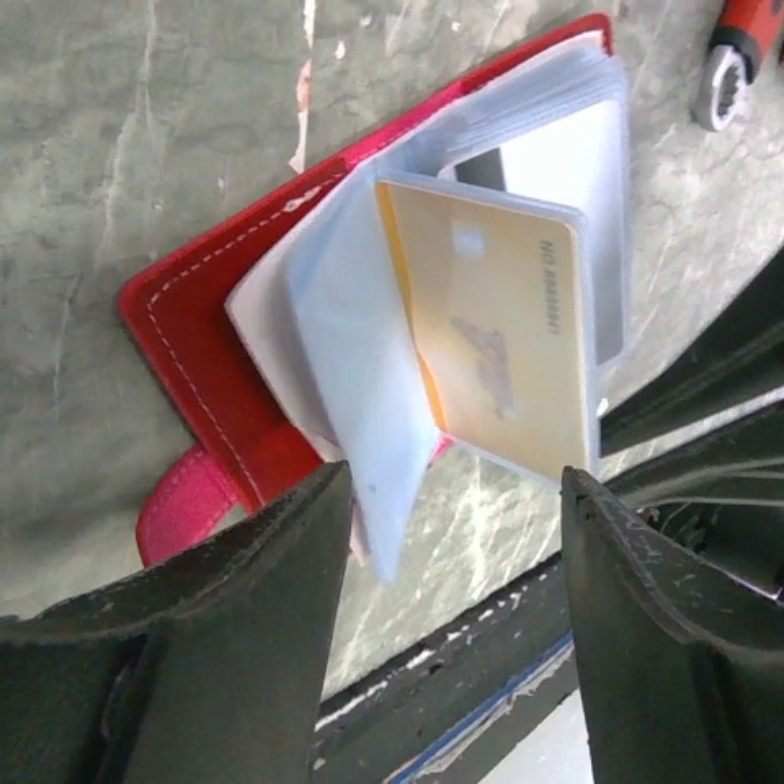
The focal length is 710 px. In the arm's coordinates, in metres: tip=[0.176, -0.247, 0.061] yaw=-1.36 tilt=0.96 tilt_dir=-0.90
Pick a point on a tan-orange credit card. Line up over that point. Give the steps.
Tan-orange credit card: at (482, 244)
Spot straight below the gripper: (348, 427)
Offset right in the image ≈ 0.029 m
Offset up in the image ≈ 0.040 m
Image right, in the arm's axes = (cos(yaw), sin(yaw)) = (cos(-1.36), sin(-1.36)) = (0.209, -0.978)
Image up, in the arm's axes = (-sin(yaw), cos(yaw)) = (0.978, 0.209)
Move = offset right * image right + offset up * image up = 0.029 * (0.209, -0.978) + 0.040 * (0.978, 0.209) = (0.045, -0.020) m
New position = tip + move = (0.176, -0.247) + (0.045, -0.020) = (0.221, -0.267) m
Length of the move = sqrt(0.045^2 + (-0.020)^2) = 0.049 m
Lined up before the move (within 0.02 m)? 0.049 >= 0.02, so no
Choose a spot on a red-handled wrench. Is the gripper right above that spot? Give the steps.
Red-handled wrench: at (732, 74)
Spot straight below the gripper: (348, 427)
Offset right in the image ≈ 0.213 m
Offset up in the image ≈ 0.064 m
Image right, in the arm's axes = (cos(yaw), sin(yaw)) = (cos(-1.36), sin(-1.36)) = (0.209, -0.978)
Image up, in the arm's axes = (-sin(yaw), cos(yaw)) = (0.978, 0.209)
Move = offset right * image right + offset up * image up = 0.213 * (0.209, -0.978) + 0.064 * (0.978, 0.209) = (0.107, -0.195) m
New position = tip + move = (0.176, -0.247) + (0.107, -0.195) = (0.283, -0.442) m
Length of the move = sqrt(0.107^2 + (-0.195)^2) = 0.222 m
Lined up (within 0.02 m)? 0.222 >= 0.02, so no
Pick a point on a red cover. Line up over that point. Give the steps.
Red cover: at (175, 294)
Spot straight below the gripper: (348, 427)
Offset right in the image ≈ -0.027 m
Offset up in the image ≈ 0.037 m
Image right, in the arm's axes = (cos(yaw), sin(yaw)) = (cos(-1.36), sin(-1.36)) = (0.209, -0.978)
Image up, in the arm's axes = (-sin(yaw), cos(yaw)) = (0.978, 0.209)
Move = offset right * image right + offset up * image up = -0.027 * (0.209, -0.978) + 0.037 * (0.978, 0.209) = (0.031, 0.034) m
New position = tip + move = (0.176, -0.247) + (0.031, 0.034) = (0.207, -0.213) m
Length of the move = sqrt(0.031^2 + 0.034^2) = 0.046 m
Lined up before the move (within 0.02 m)? 0.046 >= 0.02, so no
